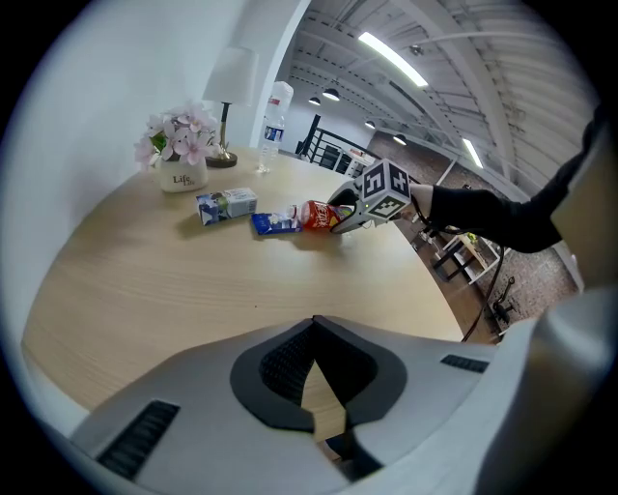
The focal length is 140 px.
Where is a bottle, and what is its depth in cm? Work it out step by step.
Position in the image: (316, 214)
Opposite edges: (323, 202), (323, 227)
Size in the image = 227 - 202 = 25 px
Actual size: about 5.9 cm
Distance = focal length * actual size / size in the image = 140 * 5.9 / 25 = 33.0 cm
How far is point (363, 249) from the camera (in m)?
0.366
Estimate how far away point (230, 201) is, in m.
0.258
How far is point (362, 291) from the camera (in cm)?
27.0
